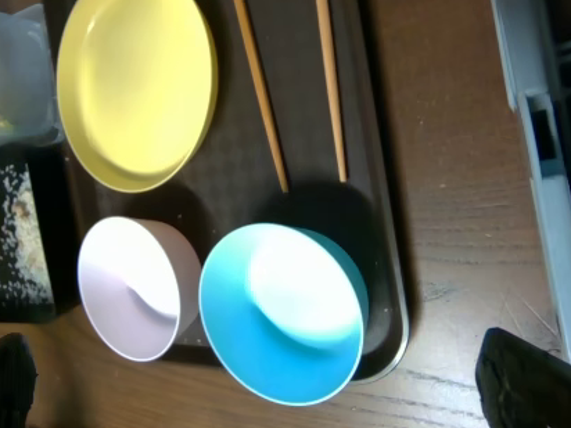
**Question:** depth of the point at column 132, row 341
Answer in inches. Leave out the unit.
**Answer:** 15.0

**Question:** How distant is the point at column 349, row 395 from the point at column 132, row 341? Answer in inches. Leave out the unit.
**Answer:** 7.3

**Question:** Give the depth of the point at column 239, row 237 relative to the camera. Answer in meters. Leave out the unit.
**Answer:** 0.298

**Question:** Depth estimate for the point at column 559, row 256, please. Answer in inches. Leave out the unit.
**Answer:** 6.5

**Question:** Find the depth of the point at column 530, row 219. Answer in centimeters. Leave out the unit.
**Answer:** 25.6

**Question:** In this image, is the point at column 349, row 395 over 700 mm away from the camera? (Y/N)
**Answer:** N

